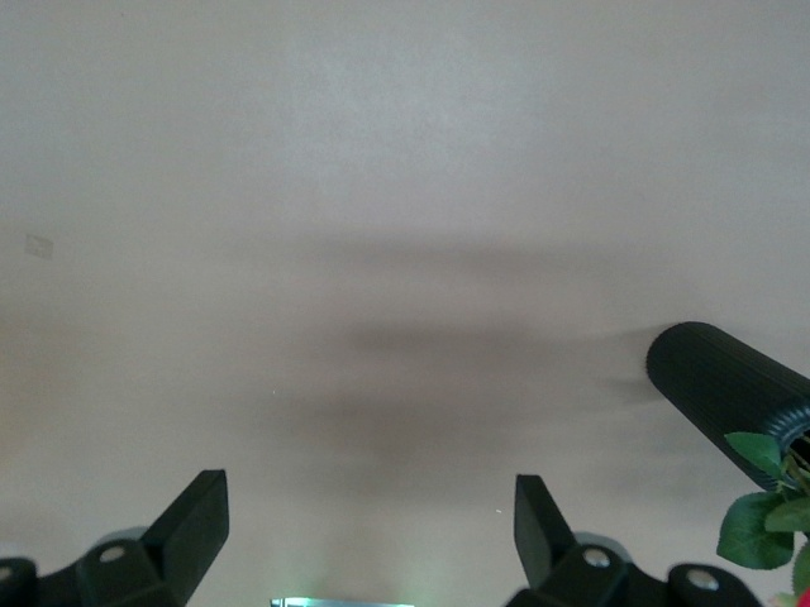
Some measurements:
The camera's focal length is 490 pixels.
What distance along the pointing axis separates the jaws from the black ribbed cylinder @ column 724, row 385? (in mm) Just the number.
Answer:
267
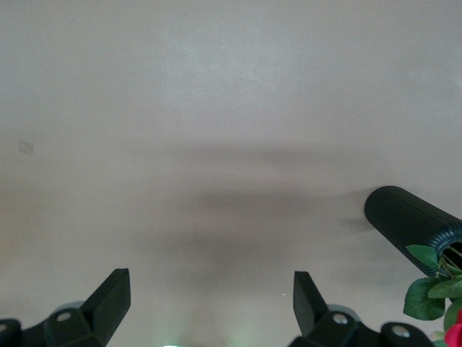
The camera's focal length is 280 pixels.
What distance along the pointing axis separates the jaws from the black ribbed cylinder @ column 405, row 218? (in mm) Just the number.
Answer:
285
